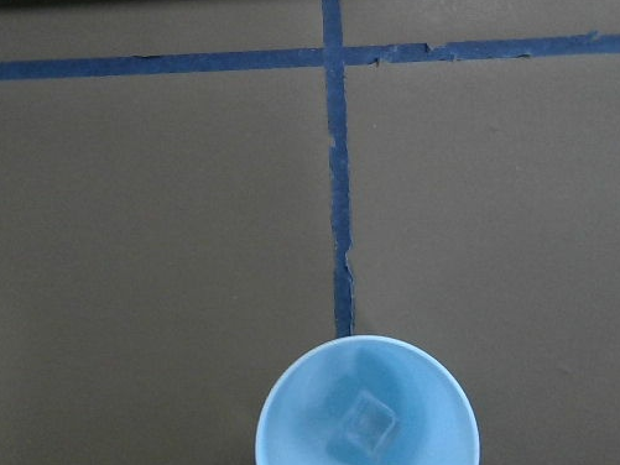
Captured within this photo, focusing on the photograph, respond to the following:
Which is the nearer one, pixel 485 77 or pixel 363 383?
pixel 363 383

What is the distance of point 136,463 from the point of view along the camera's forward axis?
0.278 metres

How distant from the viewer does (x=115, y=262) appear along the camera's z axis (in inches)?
11.30

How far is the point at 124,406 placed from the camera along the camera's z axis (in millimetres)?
281

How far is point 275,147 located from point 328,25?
0.070m

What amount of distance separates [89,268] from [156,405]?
0.076 meters

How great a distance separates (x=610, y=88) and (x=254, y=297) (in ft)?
0.691

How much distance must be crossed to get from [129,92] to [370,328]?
17.2cm

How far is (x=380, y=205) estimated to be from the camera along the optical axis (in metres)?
0.289

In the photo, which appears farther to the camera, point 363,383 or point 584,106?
point 584,106

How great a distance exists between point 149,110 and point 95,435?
0.540 feet

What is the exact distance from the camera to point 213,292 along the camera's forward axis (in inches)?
11.23

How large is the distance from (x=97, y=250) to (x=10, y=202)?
51 millimetres

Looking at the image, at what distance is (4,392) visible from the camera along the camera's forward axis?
281 mm

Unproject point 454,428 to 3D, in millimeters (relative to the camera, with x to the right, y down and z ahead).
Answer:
(56, 76, 219)

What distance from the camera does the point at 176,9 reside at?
299mm

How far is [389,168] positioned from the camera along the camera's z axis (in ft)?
0.953

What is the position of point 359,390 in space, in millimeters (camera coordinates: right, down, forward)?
(23, 75, 269)

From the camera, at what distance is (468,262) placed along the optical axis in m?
0.286

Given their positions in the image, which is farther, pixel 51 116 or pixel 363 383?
pixel 51 116

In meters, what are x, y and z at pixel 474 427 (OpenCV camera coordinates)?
(0.058, 0.068, 0.200)
